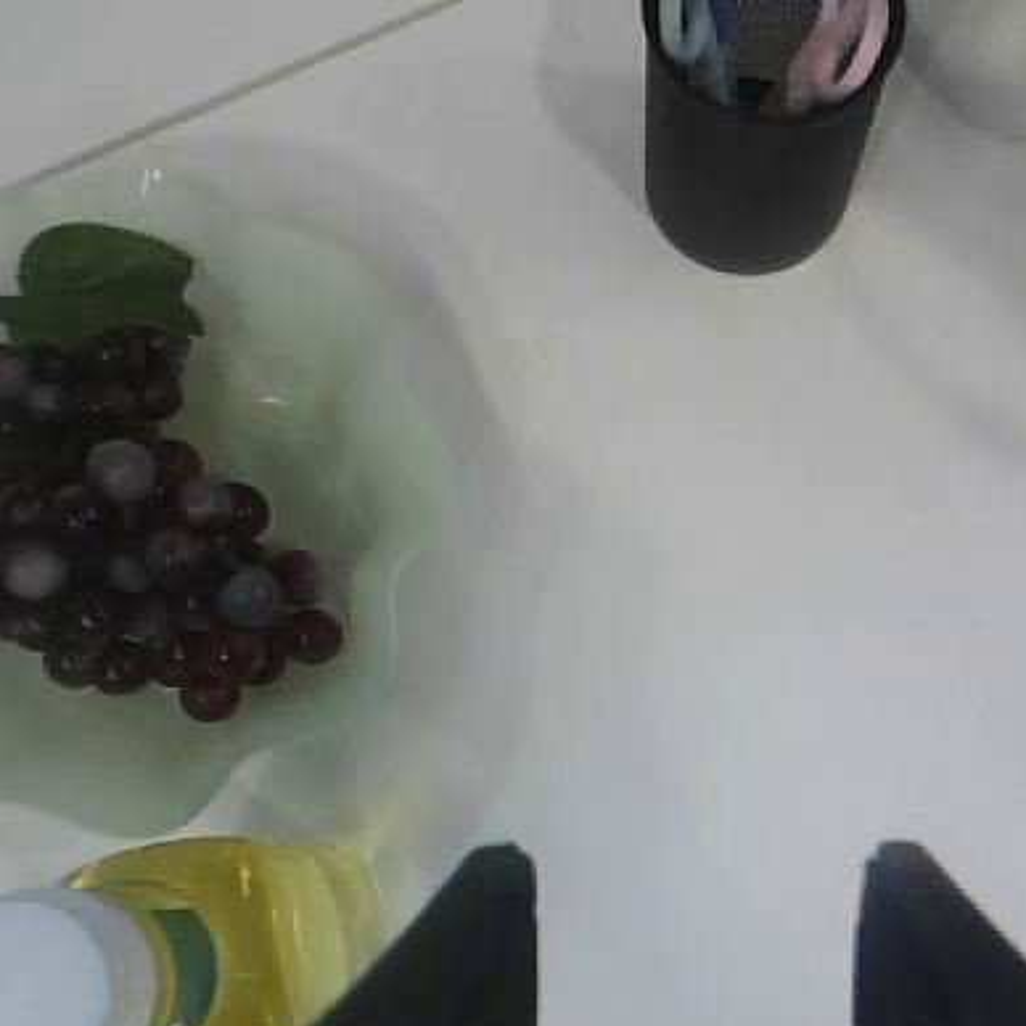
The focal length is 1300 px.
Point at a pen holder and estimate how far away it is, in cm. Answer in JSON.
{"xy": [747, 191], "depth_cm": 44.4}
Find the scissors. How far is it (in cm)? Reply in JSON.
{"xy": [836, 59], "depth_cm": 40.7}
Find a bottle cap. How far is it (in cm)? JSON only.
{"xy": [30, 1003], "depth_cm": 24.1}
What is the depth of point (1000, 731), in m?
0.464
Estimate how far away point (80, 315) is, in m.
0.426
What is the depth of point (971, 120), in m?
0.520
